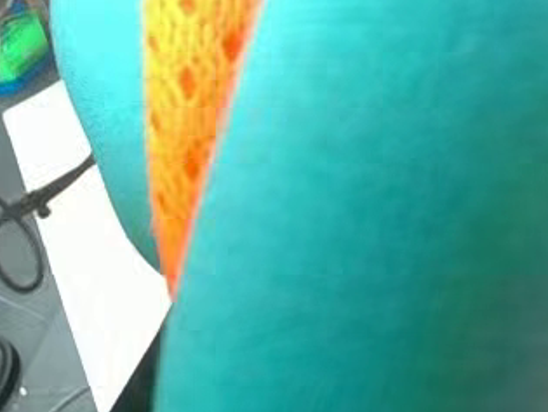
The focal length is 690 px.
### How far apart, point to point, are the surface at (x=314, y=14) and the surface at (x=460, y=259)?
2.1 centimetres

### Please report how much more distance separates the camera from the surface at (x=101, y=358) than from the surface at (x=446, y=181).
31.1 centimetres

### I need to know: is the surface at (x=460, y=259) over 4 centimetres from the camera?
yes

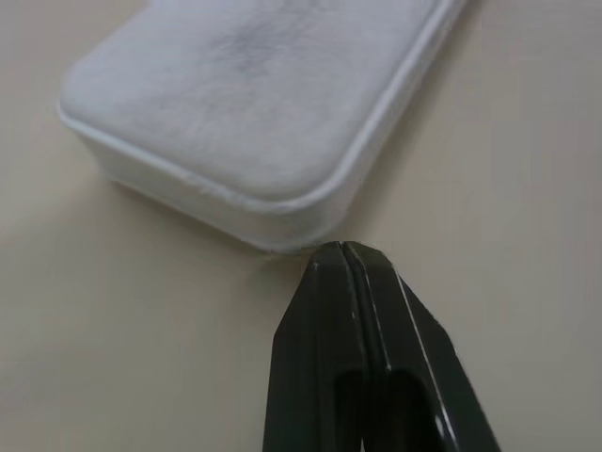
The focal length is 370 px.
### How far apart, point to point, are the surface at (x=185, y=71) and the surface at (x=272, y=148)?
3.7 centimetres

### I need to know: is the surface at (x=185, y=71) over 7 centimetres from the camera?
yes

